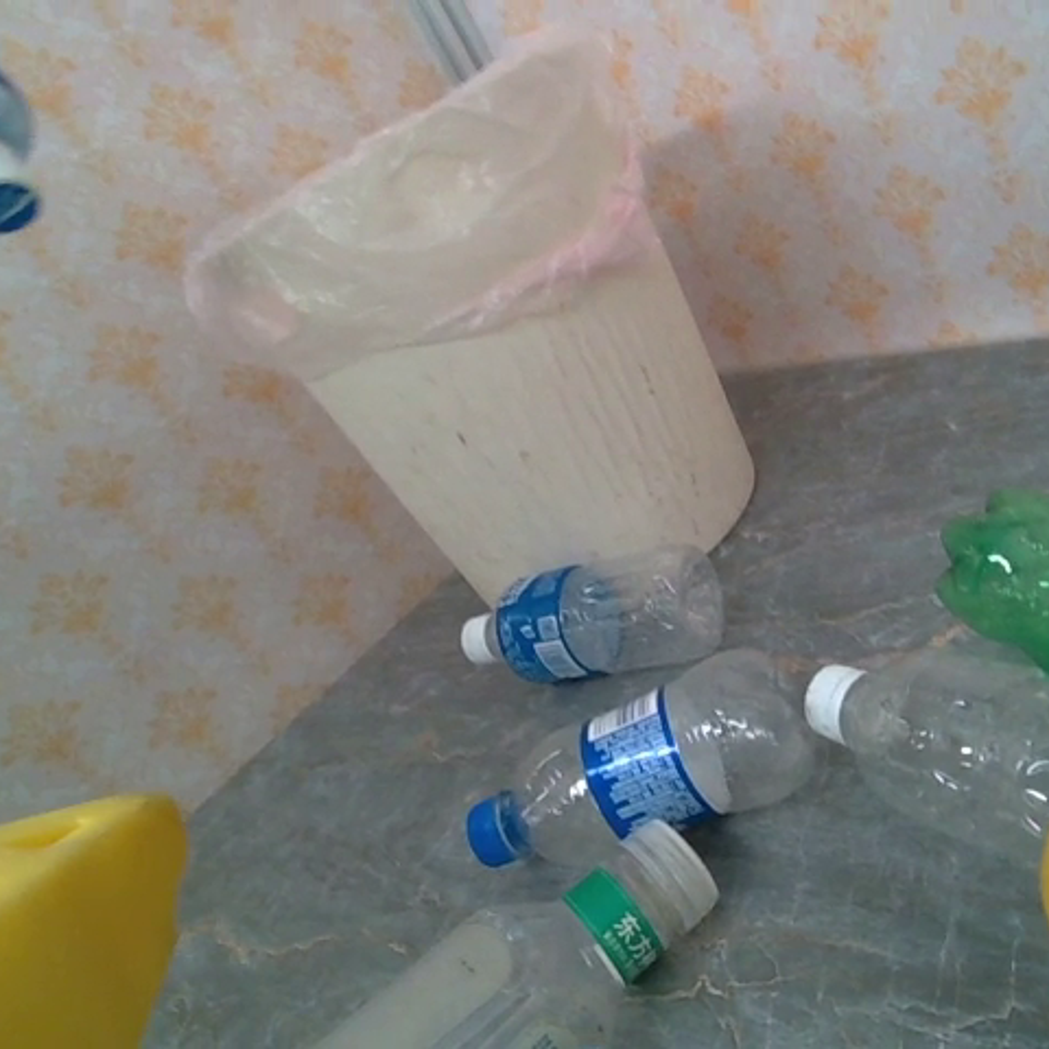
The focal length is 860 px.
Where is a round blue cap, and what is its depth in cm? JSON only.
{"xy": [490, 829], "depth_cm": 37.8}
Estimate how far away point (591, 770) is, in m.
0.352
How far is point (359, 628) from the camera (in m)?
0.762
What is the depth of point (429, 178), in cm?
40.7
